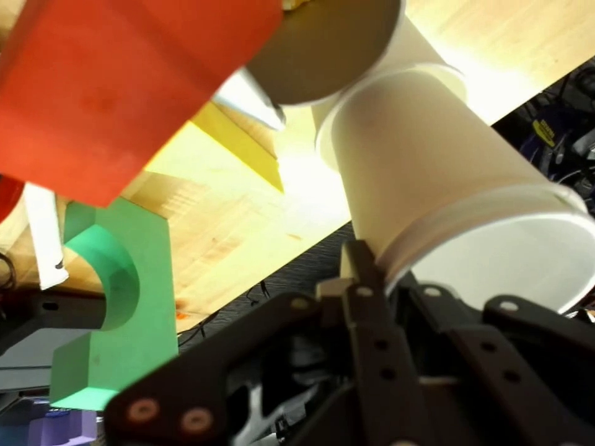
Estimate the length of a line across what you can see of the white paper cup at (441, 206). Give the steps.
Real span ≈ 12.2 cm
Edge pixels: (333, 115), (562, 309)
Apparent span = √((562 - 333)² + (309 - 115)²) = 300 px
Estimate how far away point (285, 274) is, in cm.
275.7
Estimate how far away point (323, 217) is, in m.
0.45
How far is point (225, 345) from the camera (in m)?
0.10
